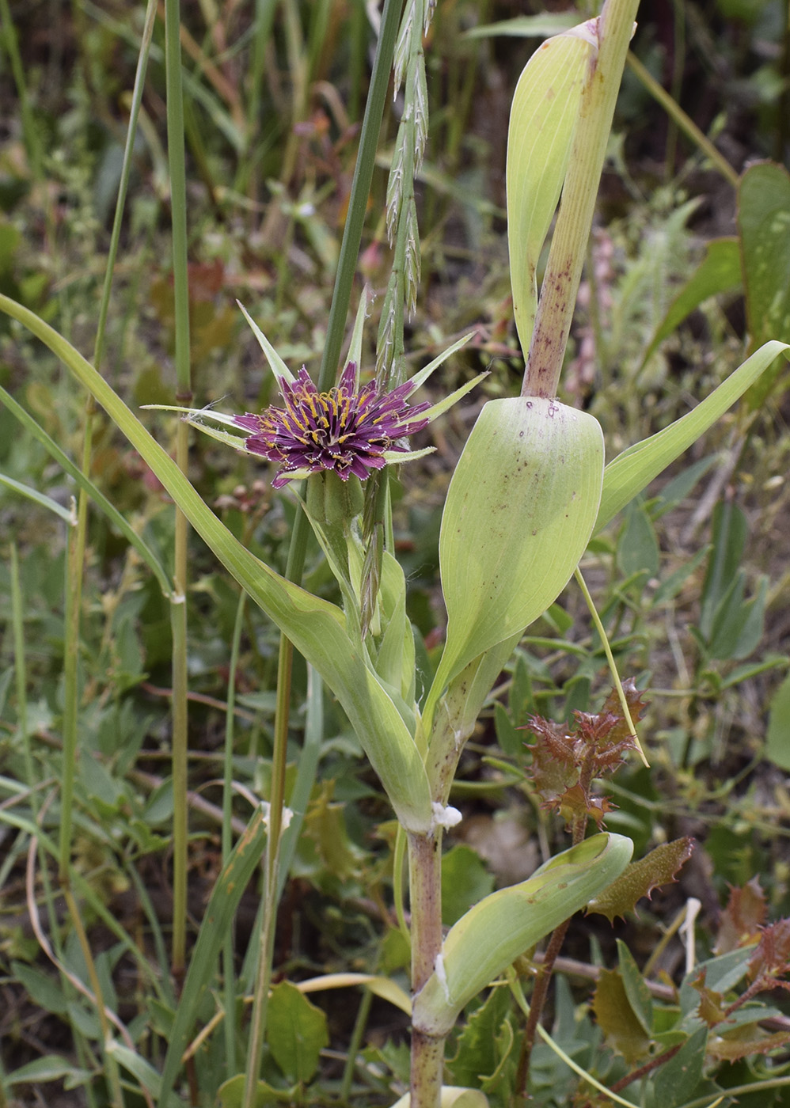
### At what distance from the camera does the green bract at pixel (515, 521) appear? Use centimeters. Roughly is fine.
Roughly 22 cm.

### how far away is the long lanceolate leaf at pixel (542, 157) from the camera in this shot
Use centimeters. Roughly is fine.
Maybe 23 cm.

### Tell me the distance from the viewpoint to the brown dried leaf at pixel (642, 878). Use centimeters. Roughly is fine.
The depth is 26 cm.

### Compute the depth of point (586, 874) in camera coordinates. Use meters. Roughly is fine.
0.24 m from the camera.

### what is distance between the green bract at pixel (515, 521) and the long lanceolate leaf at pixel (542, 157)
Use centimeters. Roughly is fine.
Looks like 6 cm.

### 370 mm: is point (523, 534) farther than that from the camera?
nope

